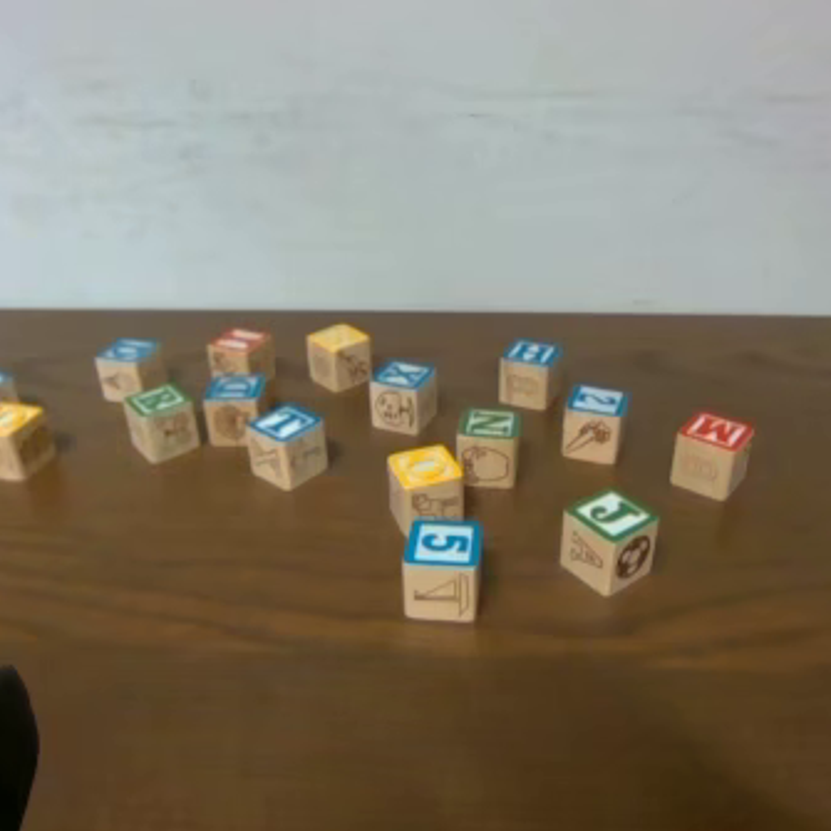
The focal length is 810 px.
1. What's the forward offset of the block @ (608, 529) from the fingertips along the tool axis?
0.22 metres
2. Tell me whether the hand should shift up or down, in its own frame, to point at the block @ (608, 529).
down
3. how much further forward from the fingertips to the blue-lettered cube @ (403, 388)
0.35 metres
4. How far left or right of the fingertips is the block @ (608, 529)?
right 0.08 metres
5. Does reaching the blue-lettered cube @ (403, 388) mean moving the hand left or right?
left
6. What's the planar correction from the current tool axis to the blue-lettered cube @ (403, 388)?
left 0.02 metres, then down 0.09 metres
